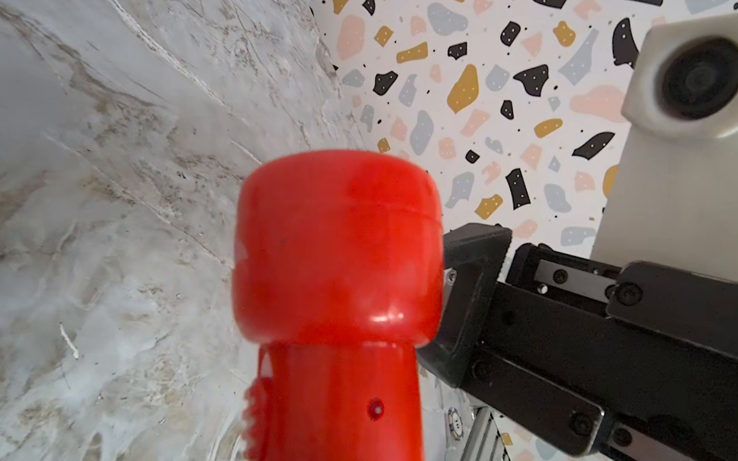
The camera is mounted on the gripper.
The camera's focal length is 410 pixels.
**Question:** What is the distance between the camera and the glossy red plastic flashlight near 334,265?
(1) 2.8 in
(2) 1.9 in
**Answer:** 1

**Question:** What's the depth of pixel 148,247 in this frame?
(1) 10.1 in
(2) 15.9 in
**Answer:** 1

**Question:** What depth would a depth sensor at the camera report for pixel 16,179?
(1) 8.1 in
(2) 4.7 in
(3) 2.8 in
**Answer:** 1

